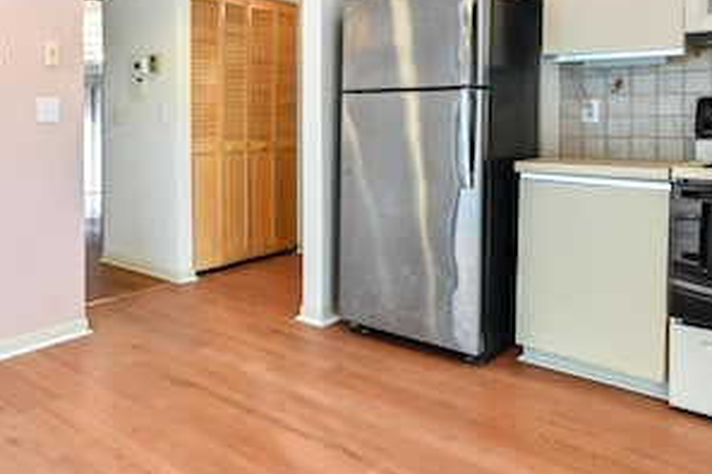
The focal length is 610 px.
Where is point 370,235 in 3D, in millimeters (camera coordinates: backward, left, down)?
(-3272, -38, -28)

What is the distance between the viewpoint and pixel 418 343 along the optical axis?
11.0 ft

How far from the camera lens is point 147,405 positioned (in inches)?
97.3

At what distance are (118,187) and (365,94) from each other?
7.51 ft

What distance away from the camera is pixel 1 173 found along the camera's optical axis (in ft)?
8.65

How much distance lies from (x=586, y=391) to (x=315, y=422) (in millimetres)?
1183

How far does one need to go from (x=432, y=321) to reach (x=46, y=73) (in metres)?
2.24

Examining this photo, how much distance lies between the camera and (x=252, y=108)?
459cm

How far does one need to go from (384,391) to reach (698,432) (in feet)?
3.61

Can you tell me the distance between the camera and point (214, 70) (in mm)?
4183

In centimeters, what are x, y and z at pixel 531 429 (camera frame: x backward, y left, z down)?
(-258, -59, 67)

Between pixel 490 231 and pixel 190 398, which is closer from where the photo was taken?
pixel 190 398

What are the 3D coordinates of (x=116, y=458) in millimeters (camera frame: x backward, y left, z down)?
(-2100, 826, 738)

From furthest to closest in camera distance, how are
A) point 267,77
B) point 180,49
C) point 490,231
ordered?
1. point 267,77
2. point 180,49
3. point 490,231

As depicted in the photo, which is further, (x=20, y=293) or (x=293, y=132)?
(x=293, y=132)

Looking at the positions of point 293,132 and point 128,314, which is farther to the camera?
point 293,132

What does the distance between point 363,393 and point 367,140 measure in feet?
3.99

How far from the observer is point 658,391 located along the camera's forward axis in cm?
292

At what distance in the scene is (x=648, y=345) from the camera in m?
2.86

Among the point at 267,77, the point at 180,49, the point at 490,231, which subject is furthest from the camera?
the point at 267,77

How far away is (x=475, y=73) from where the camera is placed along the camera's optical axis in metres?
2.84

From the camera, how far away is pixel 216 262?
4.50 meters

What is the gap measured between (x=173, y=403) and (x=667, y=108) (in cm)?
253
